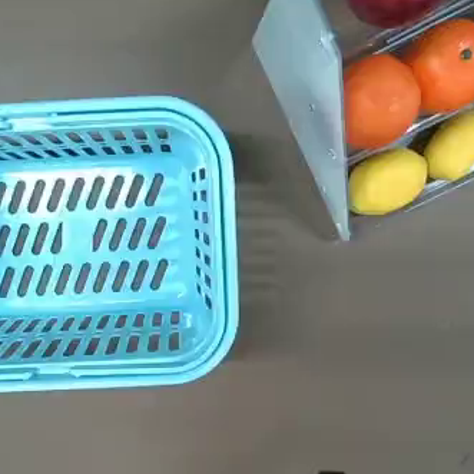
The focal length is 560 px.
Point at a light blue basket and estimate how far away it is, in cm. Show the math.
Location: (33, 109)
Opposite edges: (28, 103), (44, 389)
Span in pixels = sqrt((44 - 28)^2 + (389 - 103)^2) = 286 px
Actual span ≈ 23.2 cm
Distance from the camera = focal length * actual span / span in pixels = 560 * 23.2 / 286 = 45.4 cm
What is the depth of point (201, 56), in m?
0.590
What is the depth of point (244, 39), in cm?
58.7
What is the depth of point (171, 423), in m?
0.661
